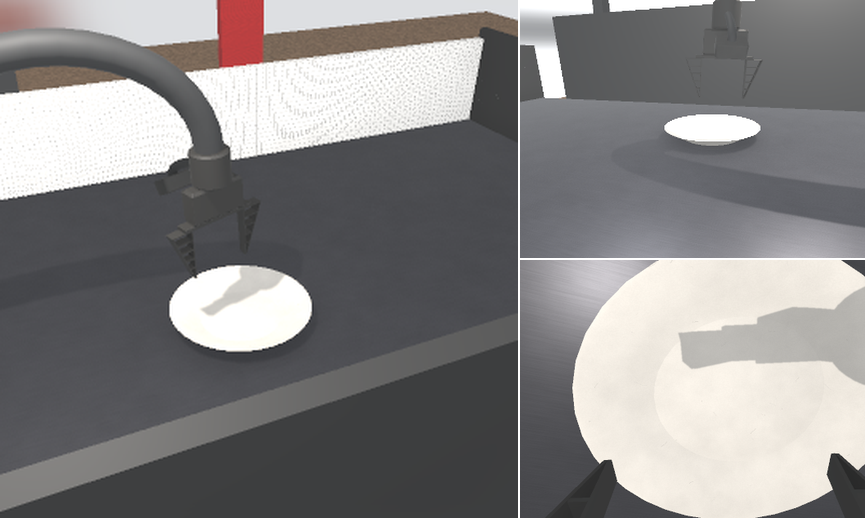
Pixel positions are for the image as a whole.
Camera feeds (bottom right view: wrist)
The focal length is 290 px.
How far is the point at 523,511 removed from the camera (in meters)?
0.28

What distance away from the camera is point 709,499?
24.6 centimetres

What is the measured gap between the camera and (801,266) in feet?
0.48

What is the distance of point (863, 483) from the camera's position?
0.334ft

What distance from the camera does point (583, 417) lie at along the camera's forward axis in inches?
7.75

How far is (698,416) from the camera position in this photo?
219 mm

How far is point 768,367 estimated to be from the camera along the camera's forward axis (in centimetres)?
19.6

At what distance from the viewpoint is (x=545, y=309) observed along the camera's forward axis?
185 mm

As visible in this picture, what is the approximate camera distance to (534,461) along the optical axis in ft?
0.82
